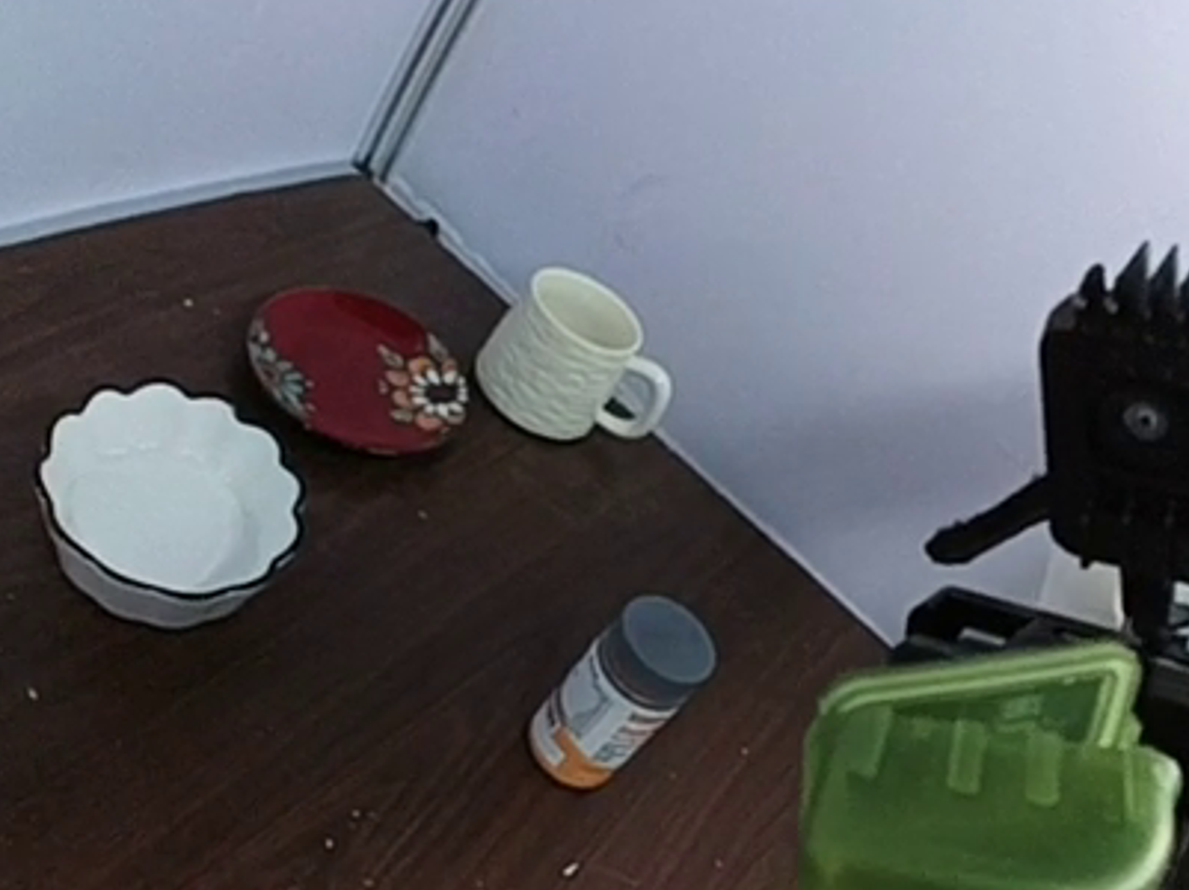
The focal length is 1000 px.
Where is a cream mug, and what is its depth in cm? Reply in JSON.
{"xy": [561, 360], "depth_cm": 66.9}
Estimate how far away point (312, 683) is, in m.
0.46
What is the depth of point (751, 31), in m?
0.71
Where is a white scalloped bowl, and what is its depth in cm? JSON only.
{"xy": [173, 499], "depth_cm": 46.7}
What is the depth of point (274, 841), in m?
0.39
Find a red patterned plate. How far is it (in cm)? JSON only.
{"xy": [342, 360], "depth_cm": 62.7}
